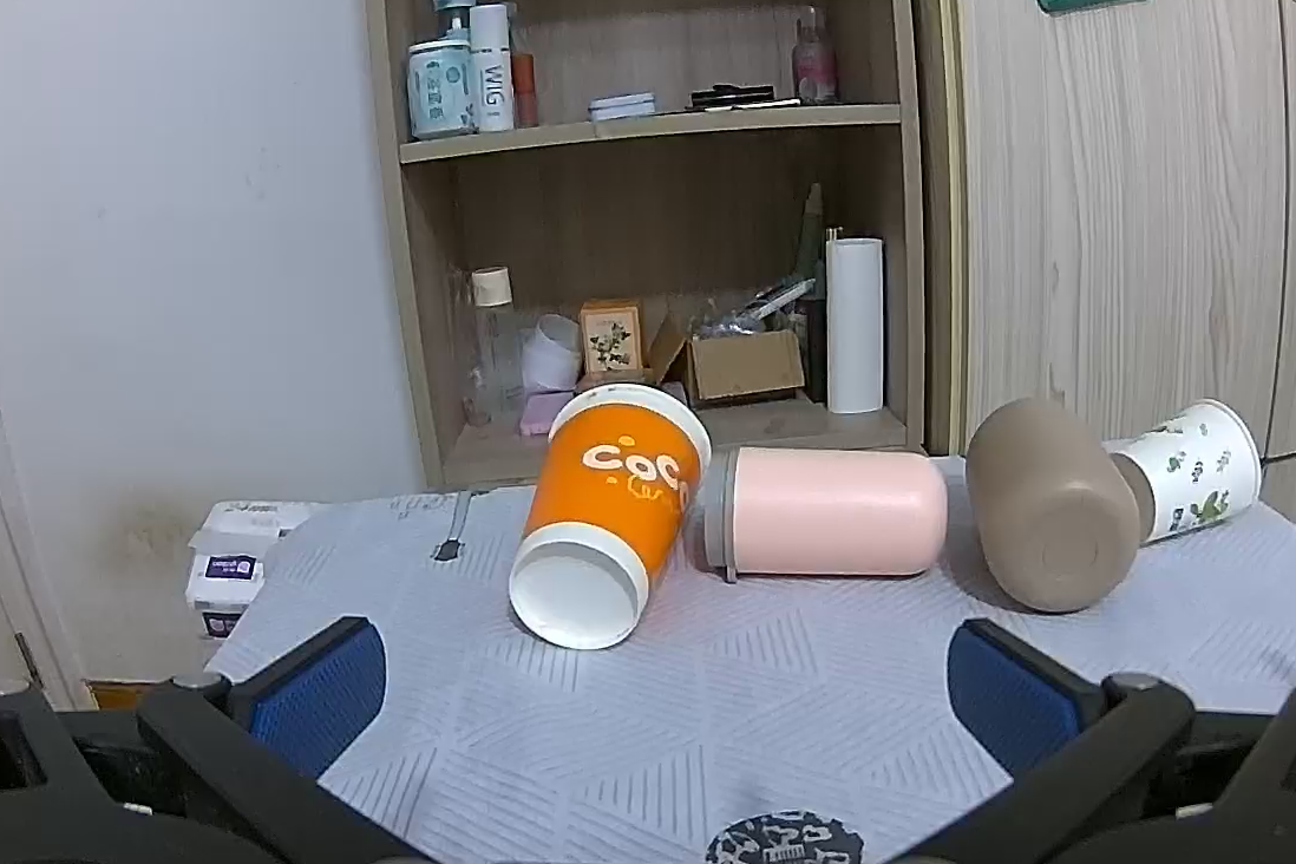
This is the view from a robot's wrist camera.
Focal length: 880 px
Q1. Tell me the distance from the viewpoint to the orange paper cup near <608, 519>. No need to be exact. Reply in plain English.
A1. In this image, the depth of the orange paper cup near <608, 519> is roughly 38 cm.

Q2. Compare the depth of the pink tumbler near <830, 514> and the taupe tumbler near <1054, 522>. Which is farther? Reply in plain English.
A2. Depth comparison of the pink tumbler near <830, 514> and the taupe tumbler near <1054, 522>: the farther is the pink tumbler.

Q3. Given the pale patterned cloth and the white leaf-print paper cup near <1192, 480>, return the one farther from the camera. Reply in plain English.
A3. From the camera's viewpoint, the farther of the pale patterned cloth and the white leaf-print paper cup near <1192, 480> is the white leaf-print paper cup.

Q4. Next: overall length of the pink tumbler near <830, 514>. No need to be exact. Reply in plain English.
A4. Taking its longest dimension, the pink tumbler near <830, 514> measures about 12 cm.

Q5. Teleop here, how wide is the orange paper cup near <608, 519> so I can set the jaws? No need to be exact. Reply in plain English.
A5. The real-world width of the orange paper cup near <608, 519> is close to 7 cm.

